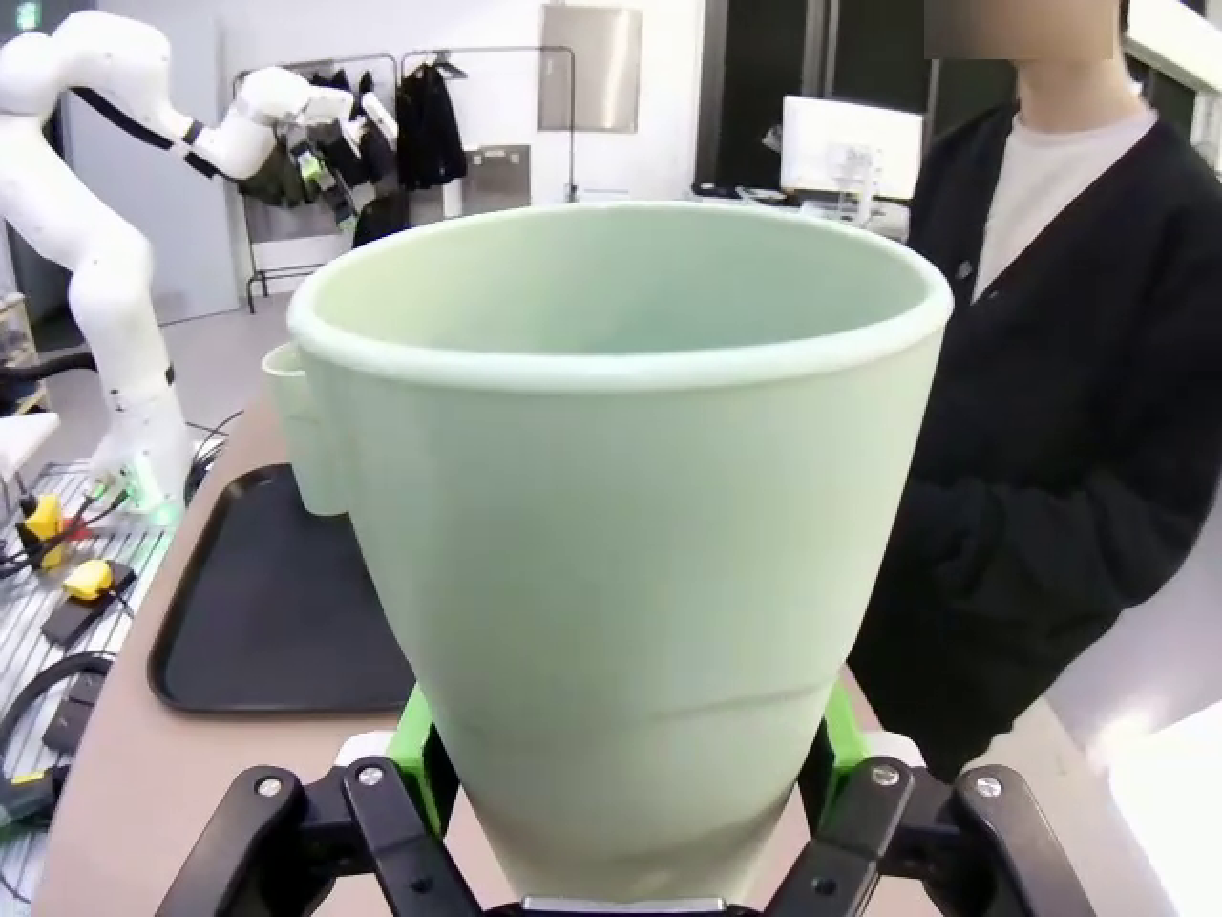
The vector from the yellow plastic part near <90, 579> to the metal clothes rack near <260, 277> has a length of 3758mm.
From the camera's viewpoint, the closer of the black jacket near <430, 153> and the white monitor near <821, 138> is the white monitor.
